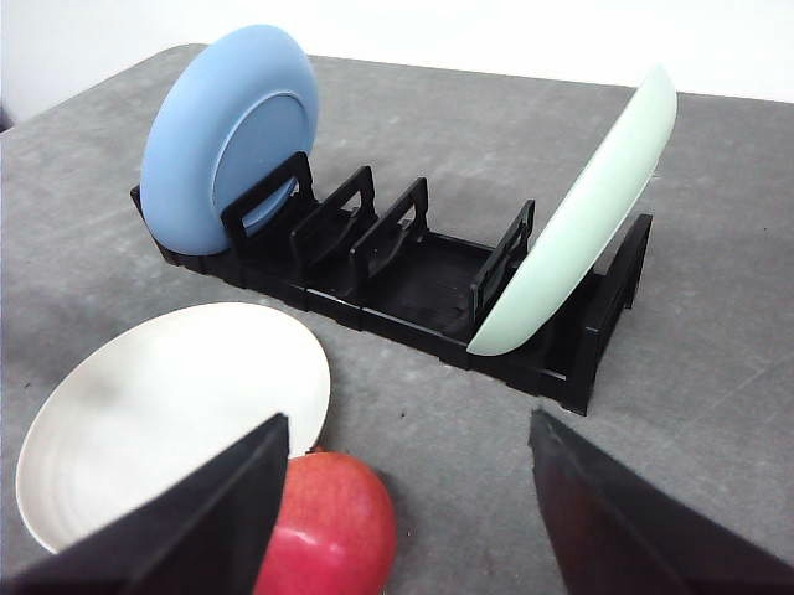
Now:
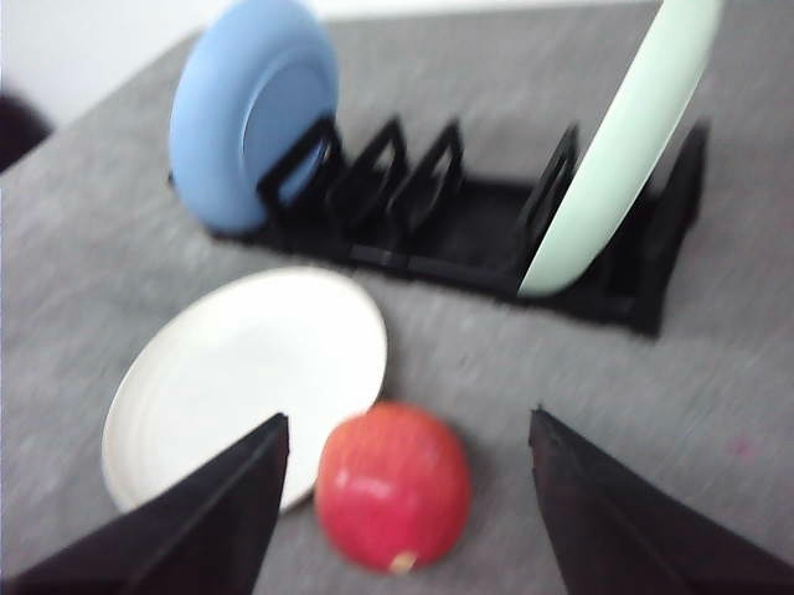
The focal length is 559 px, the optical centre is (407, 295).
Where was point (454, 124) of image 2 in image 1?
[423, 178]
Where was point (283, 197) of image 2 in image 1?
[246, 228]
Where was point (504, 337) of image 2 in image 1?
[446, 393]
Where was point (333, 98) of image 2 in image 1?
[310, 137]
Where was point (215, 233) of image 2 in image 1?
[169, 256]
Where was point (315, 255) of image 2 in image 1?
[270, 291]
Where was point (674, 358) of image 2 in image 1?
[601, 432]
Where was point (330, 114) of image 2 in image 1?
[305, 153]
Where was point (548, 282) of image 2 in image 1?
[496, 343]
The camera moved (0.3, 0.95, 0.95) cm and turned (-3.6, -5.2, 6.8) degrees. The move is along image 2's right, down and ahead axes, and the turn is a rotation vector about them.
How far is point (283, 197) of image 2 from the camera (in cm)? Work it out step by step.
In image 1: (246, 228)
Lens distortion: small
Without the rotation = (246, 228) rotated by (3.6, 5.2, -6.8) degrees = (290, 210)
Shift in y = 210 - 197 = 13 px
Pixels from centre = 210 - 295 = -85 px
Depth = (focal length * move down - pixels from centre * move ahead) / shift = (559 * 0.95 - (-85) * 0.95) / 13 = (531.05 - (-80.75)) / 13 = 611.8 / 13 = 47.1 cm
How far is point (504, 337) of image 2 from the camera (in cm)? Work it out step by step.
In image 1: (446, 393)
Lens distortion: small
Without the rotation = (446, 393) rotated by (3.6, 5.2, -6.8) degrees = (506, 350)
Shift in y = 350 - 337 = 13 px
Pixels from centre = 350 - 295 = 55 px
Depth = (focal length * move down - pixels from centre * move ahead) / shift = (559 * 0.95 - 55 * 0.95) / 13 = (531.05 - 52.25) / 13 = 478.8 / 13 = 36.8 cm
